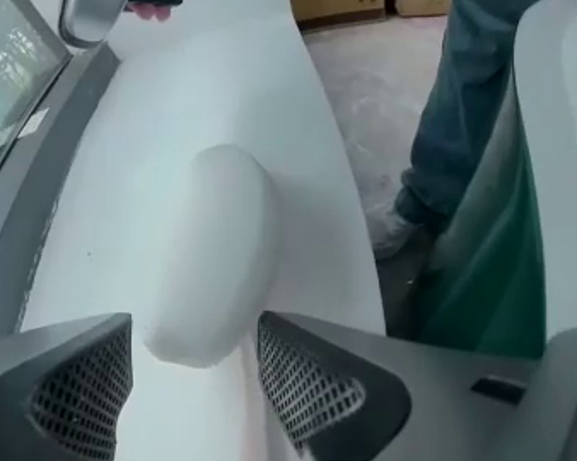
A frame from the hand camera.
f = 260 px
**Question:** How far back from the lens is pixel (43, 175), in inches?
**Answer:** It's 6.8 in away.

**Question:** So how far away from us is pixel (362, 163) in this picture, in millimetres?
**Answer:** 716 mm, roughly.

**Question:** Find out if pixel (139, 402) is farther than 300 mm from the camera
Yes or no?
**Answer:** No.

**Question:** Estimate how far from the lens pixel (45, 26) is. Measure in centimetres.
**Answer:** Roughly 21.1 cm.

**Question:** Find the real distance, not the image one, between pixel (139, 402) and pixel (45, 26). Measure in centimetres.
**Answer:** Estimated: 53.8 cm.

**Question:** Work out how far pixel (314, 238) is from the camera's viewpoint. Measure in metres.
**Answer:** 0.174 m from the camera.

